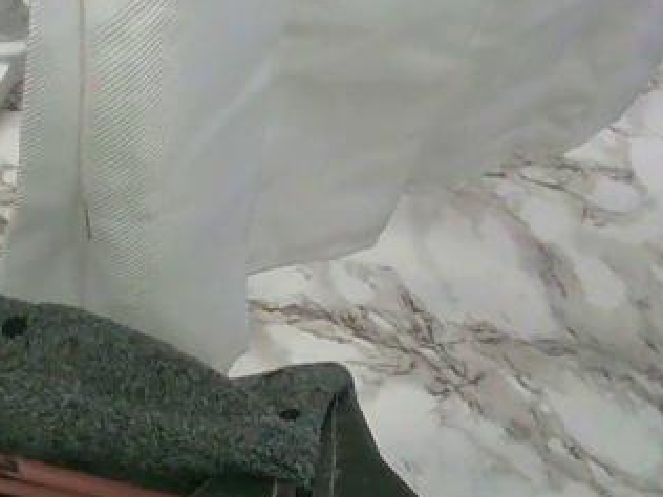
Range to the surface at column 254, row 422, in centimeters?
About 11.4 cm
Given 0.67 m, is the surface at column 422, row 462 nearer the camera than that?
Yes
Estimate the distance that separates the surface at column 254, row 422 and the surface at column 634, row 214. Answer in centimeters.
About 51.9 cm
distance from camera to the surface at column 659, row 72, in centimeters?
About 64.0 cm
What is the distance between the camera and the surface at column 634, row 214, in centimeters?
About 58.0 cm
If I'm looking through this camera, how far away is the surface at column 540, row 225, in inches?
About 22.3 in
